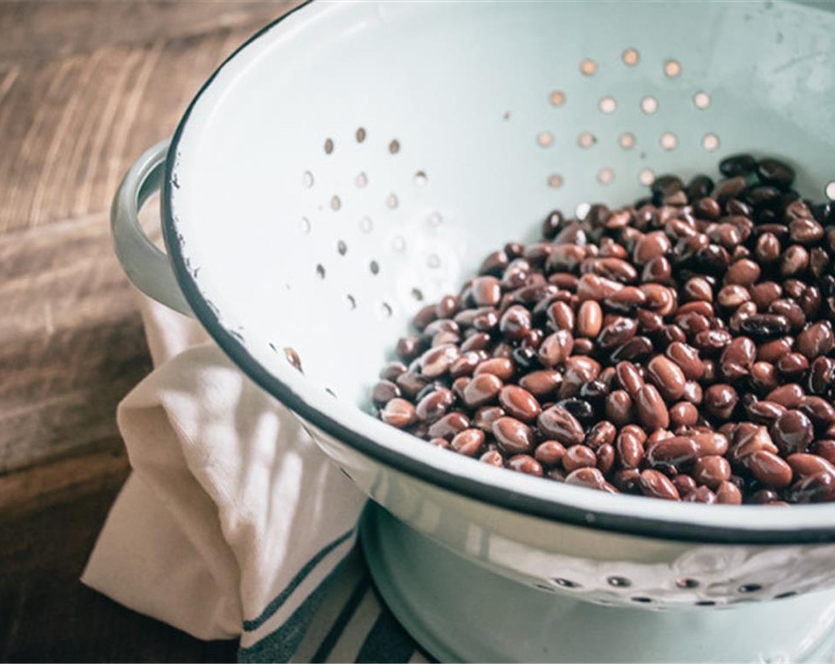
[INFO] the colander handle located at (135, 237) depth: 0.520 meters.
